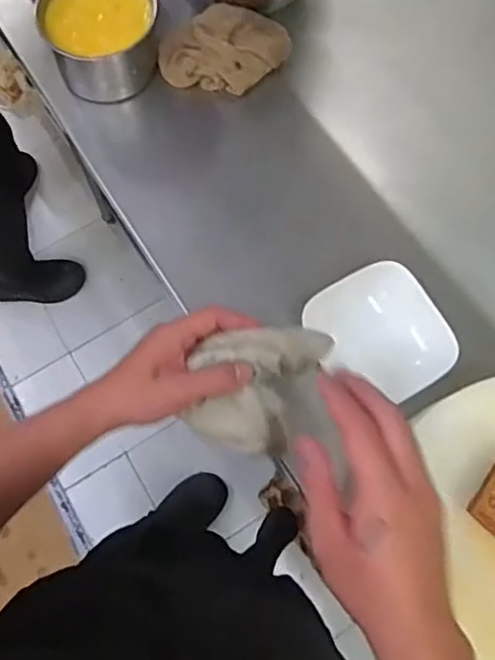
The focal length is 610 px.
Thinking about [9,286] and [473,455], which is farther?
[9,286]

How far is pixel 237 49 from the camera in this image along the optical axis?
2.614ft

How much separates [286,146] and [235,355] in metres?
0.418

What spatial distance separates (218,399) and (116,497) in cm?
106.9

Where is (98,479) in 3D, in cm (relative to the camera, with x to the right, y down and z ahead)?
(-36.5, 36.3, 149.0)

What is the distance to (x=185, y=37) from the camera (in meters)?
0.803

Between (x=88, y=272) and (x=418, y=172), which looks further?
(x=88, y=272)

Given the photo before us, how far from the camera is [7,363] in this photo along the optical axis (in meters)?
1.565

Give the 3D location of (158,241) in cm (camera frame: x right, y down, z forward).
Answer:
(-13.7, -13.5, 91.4)

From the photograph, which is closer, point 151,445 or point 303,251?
point 303,251

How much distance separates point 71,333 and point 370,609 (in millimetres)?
1325

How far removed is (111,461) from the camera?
149.5cm

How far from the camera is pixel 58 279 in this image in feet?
5.238

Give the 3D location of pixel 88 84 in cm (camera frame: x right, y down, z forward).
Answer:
(-22.0, -34.0, 80.8)

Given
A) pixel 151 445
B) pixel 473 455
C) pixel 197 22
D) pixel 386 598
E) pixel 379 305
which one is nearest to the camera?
pixel 386 598

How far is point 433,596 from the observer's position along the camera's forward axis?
0.398 metres

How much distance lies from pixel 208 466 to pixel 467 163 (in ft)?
3.086

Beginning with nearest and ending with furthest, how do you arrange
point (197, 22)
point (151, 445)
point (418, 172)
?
point (197, 22) < point (418, 172) < point (151, 445)

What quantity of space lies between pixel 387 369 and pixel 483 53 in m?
0.443

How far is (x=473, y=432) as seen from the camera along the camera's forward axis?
61.9 centimetres

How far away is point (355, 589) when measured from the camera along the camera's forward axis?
1.285 feet

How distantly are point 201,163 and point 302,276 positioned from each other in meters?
0.221

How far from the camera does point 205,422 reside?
52.2 cm
